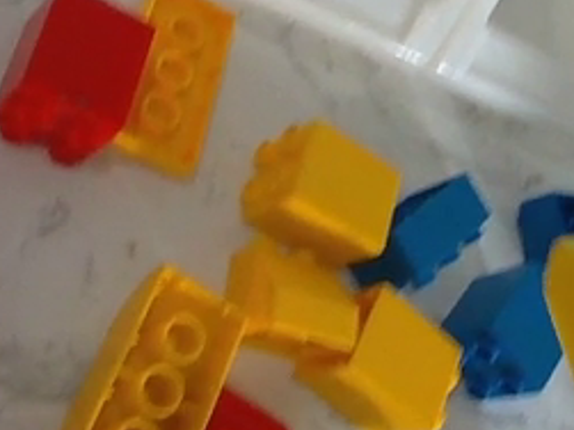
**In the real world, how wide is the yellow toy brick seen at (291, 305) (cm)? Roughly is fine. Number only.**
4

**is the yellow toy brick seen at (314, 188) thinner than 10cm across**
yes

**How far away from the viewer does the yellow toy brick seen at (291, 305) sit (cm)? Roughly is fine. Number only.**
27

